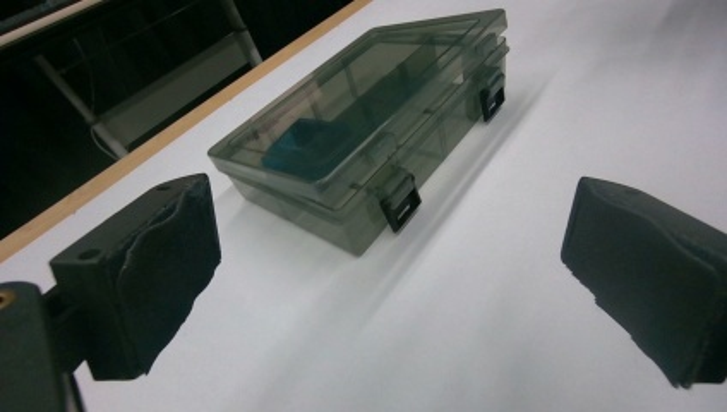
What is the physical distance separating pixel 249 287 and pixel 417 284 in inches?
4.04

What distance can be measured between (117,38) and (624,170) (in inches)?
79.45

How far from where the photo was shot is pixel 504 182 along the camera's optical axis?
22.8 centimetres

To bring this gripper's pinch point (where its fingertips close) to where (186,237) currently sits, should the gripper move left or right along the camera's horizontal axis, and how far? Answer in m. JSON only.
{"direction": "left", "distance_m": 0.048}

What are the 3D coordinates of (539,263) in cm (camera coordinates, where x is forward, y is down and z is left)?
(18.3, 2.9, -8.8)

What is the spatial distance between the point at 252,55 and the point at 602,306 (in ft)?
6.507

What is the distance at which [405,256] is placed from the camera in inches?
8.22

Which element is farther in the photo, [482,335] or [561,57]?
[561,57]

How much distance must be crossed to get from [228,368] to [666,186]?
24.7 cm

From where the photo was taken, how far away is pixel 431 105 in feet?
0.739

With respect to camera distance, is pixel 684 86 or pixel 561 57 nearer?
pixel 684 86

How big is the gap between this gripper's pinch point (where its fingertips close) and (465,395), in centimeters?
8.6

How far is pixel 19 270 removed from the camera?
308 millimetres

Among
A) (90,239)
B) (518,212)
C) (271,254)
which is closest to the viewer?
(90,239)

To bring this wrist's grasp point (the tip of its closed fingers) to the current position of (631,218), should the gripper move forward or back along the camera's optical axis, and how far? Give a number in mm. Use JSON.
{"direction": "back", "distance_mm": 42}

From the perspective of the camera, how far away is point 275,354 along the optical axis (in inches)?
7.39

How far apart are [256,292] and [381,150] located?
112mm

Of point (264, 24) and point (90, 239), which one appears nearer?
point (90, 239)

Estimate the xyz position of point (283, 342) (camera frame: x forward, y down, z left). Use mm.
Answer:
(192, 71, 40)

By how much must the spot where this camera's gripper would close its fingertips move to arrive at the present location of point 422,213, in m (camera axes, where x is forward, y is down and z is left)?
(0.116, -0.001, -0.027)

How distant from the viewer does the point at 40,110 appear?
5.218ft

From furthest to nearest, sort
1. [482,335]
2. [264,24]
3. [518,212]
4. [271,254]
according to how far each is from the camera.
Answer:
1. [264,24]
2. [271,254]
3. [518,212]
4. [482,335]

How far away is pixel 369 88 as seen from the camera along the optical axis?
358 millimetres

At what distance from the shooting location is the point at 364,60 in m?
0.345

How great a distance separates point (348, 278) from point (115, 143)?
1634 millimetres

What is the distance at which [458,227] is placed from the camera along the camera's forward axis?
214 millimetres

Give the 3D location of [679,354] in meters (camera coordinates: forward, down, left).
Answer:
(0.062, 0.025, -0.054)
